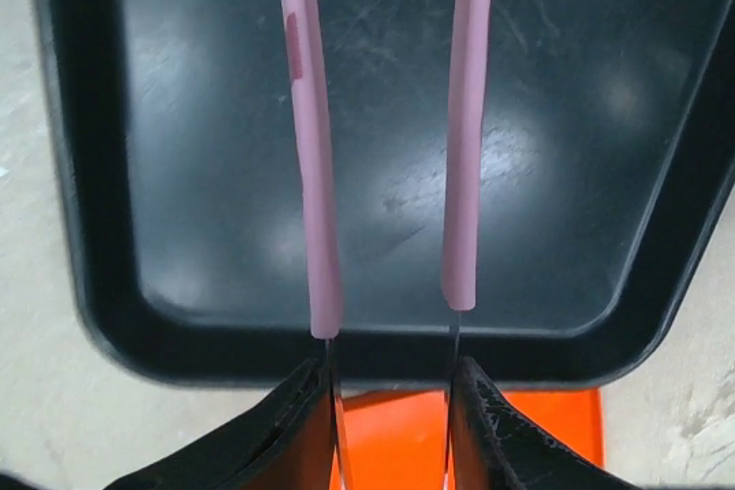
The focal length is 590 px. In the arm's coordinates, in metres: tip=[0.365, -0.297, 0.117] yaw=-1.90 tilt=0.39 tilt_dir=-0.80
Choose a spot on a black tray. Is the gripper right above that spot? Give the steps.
Black tray: at (646, 25)
Where the gripper would land: (359, 218)
Error right in the picture ≈ 0.109 m
Error up in the picture ≈ 0.072 m
Picture right, in the arm's axes = (cos(yaw), sin(yaw)) = (cos(-1.90), sin(-1.90)) = (-0.323, -0.946)
Picture up, in the arm's axes = (-sin(yaw), cos(yaw)) = (0.946, -0.323)
Move = error right × picture right + error up × picture up = 0.109 × (-0.323, -0.946) + 0.072 × (0.946, -0.323) = (0.033, -0.126) m
Goal = tip + move = (0.365, -0.297) + (0.033, -0.126) = (0.398, -0.423) m
Distance to move = √(0.033² + (-0.126)²) = 0.130 m
Lined up (within 0.02 m)? 0.130 ≥ 0.02, so no
